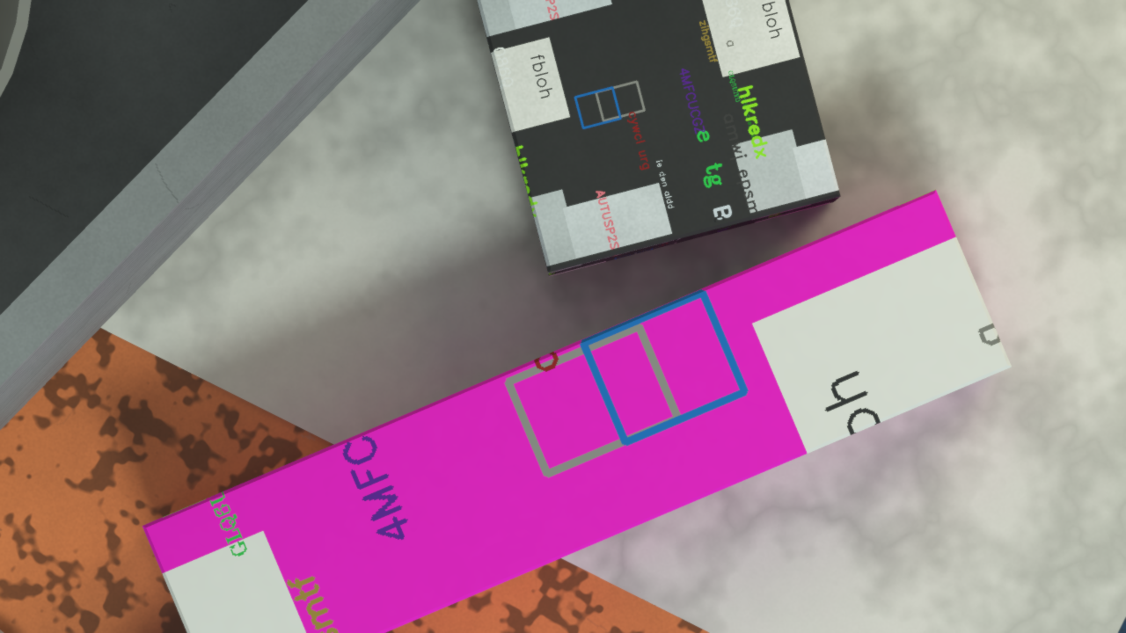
Query: From the surface at 714,212, how far is the box near 590,437?
Result: Best guess: 6.3 cm.
Query: distance from the surface at 839,594 to the surface at 881,404?
Result: About 6.0 cm apart.
Query: Find the depth of the surface at 75,48.
Result: Estimated at 103.8 cm.
Query: Find the distance between the box near 590,437 and the camera.
Result: Approximately 100.2 cm.
Query: How much distance separates the camera from the surface at 159,579?
Result: Roughly 103.8 cm from the viewpoint.
